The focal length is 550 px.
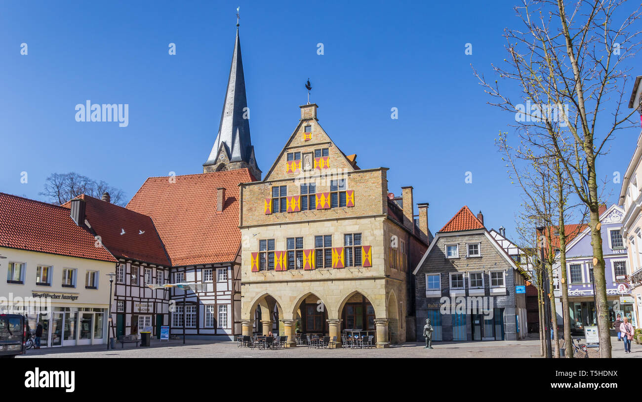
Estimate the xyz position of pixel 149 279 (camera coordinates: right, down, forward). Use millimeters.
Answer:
(-12174, 5588, 38875)

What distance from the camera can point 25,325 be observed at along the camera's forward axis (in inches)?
1086

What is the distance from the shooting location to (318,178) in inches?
1267

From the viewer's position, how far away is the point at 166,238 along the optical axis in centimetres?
4322

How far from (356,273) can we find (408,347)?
4798mm

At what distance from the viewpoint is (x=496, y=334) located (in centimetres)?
3338

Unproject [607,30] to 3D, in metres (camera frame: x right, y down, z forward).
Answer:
(5.14, -3.07, 9.85)

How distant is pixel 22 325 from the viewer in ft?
74.5

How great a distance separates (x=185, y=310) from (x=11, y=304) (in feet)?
39.9

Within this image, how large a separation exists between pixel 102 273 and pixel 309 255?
1332 centimetres

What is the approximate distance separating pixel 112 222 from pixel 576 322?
37.3 m

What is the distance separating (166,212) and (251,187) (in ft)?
48.0

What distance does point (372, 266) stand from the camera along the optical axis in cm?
3041

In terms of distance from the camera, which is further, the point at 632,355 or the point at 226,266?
the point at 226,266

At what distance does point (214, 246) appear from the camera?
132ft

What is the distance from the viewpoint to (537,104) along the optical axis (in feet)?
36.0

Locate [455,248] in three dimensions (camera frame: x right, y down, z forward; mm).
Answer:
(8579, 3007, 34938)

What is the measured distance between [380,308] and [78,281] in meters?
17.8

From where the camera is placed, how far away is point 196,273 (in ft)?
131

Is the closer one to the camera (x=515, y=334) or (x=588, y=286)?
(x=515, y=334)
